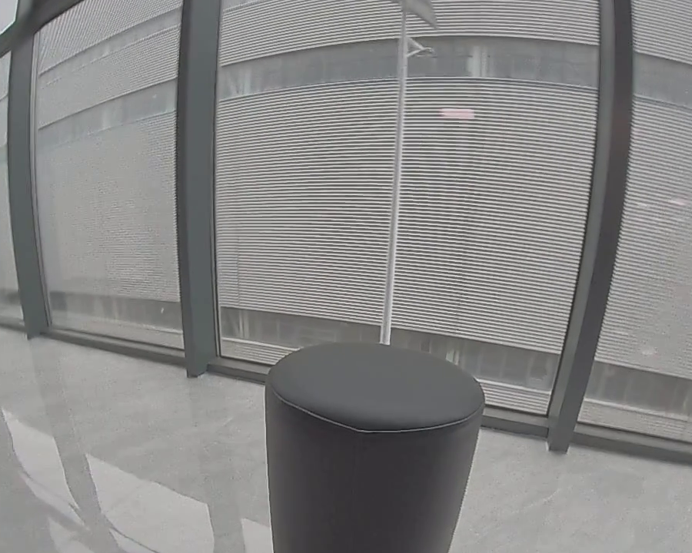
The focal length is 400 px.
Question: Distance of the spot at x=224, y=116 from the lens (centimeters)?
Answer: Approximately 157.3 cm.

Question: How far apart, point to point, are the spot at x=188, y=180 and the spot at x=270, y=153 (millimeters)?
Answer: Estimated: 335 mm.

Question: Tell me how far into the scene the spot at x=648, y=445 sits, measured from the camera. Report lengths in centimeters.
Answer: The camera is 107.0 cm from the spot at x=648, y=445.

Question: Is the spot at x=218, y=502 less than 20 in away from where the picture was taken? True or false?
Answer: false

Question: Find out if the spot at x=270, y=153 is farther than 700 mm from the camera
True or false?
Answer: true

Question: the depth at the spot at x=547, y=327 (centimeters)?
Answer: I'd estimate 123.7 cm.

